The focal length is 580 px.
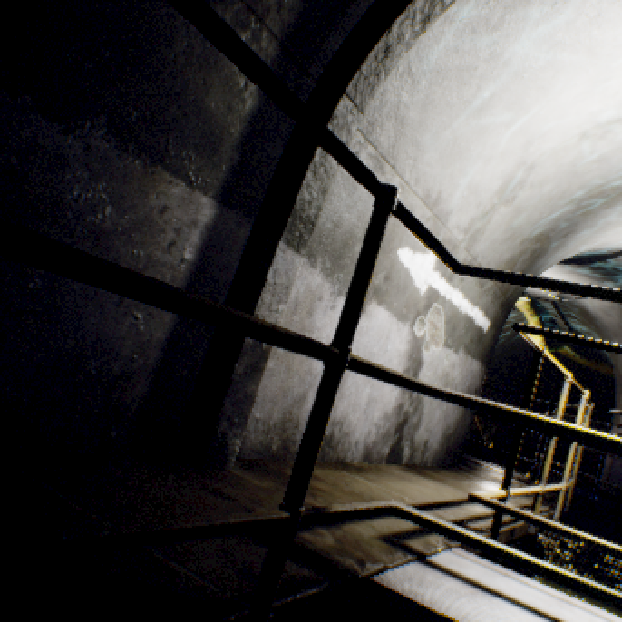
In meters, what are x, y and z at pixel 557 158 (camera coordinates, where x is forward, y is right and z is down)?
(5.51, 2.46, -1.53)

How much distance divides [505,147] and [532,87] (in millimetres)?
635

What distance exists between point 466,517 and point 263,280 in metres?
2.19

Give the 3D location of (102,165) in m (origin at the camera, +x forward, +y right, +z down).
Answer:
(2.53, -0.87, -0.62)

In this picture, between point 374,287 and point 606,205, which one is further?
point 606,205

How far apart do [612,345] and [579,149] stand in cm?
331

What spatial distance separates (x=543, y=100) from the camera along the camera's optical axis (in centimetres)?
467

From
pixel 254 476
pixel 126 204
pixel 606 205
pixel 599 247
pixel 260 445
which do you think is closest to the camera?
pixel 126 204

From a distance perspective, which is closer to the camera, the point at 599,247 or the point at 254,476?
the point at 254,476

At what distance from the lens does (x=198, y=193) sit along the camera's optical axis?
2.97m

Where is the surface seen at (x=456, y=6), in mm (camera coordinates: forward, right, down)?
(3574, 936, -1966)

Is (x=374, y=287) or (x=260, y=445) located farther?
(x=374, y=287)

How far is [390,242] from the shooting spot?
4.61 m

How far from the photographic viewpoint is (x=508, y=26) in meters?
3.86

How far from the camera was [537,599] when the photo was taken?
2537 mm

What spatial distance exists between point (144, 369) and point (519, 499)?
4.40 meters

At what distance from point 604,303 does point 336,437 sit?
8.89m

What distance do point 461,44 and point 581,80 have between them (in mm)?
1389

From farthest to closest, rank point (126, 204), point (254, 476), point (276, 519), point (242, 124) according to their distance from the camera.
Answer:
point (254, 476) → point (242, 124) → point (126, 204) → point (276, 519)

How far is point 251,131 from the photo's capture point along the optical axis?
3.12 meters

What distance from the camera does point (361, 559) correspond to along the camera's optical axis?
2.35 metres

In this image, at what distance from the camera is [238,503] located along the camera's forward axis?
8.77 feet

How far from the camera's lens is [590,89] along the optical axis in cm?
466
